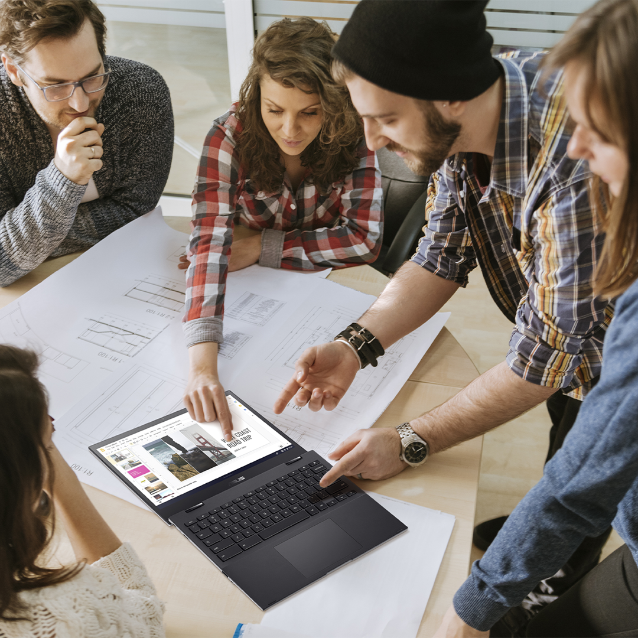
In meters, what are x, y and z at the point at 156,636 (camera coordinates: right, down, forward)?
(-0.20, 0.39, 0.73)

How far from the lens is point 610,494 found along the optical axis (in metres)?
0.64

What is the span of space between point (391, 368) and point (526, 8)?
2.24m

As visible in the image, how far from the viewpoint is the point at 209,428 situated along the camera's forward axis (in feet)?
3.54

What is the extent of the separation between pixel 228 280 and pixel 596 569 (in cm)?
102

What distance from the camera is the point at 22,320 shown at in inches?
51.6

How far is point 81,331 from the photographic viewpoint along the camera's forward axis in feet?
4.29

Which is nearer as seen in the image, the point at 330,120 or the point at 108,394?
the point at 108,394

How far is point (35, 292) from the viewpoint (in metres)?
1.39

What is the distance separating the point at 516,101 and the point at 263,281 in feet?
2.54

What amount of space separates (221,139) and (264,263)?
0.33 metres

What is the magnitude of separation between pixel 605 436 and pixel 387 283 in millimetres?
858

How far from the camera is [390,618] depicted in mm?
804

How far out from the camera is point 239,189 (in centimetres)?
159

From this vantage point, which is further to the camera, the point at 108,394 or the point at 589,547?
the point at 589,547

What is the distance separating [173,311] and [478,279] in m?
2.05

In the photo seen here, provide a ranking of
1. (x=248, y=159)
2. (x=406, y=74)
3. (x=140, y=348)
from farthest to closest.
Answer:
(x=248, y=159)
(x=140, y=348)
(x=406, y=74)

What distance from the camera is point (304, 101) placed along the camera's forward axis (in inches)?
54.4

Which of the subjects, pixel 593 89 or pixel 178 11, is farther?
pixel 178 11

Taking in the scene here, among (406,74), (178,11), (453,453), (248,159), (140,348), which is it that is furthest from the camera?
(178,11)

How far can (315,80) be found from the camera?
4.44 ft

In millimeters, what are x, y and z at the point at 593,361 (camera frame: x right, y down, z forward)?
(494, 76, 1069)

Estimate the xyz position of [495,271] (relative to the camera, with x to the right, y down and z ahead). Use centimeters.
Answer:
(35, -10, 119)
